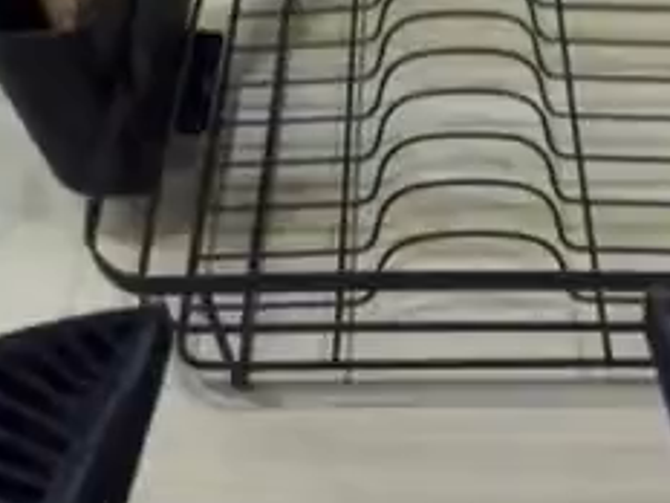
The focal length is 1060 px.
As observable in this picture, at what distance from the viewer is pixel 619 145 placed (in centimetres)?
50.5

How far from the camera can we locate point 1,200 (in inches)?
20.17

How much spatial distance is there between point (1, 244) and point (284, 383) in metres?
0.154

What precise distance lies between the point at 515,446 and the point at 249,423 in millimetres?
106

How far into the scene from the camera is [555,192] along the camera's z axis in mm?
490

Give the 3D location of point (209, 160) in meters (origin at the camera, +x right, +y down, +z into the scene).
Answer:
(-0.059, -0.043, 0.504)

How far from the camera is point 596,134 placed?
51.1cm

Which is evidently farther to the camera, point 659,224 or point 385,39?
point 385,39

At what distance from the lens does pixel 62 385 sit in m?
0.166

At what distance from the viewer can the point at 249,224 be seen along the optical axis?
1.607 feet

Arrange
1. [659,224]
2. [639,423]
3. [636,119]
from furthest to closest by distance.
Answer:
[636,119] > [659,224] > [639,423]

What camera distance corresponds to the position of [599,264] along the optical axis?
1.519ft

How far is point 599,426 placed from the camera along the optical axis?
41.9 centimetres

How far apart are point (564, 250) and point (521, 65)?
0.123 m

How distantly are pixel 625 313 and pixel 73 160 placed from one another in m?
0.242

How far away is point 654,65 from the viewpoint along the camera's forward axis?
539mm

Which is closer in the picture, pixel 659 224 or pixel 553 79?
pixel 659 224

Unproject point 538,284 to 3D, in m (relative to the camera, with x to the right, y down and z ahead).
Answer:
(0.068, 0.011, 0.349)

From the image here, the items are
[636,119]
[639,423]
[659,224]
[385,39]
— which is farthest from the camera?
[385,39]

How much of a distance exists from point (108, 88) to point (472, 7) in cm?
23.9

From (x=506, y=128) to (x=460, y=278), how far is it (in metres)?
0.187

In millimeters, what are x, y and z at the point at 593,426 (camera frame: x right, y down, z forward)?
(103, 70, 419)
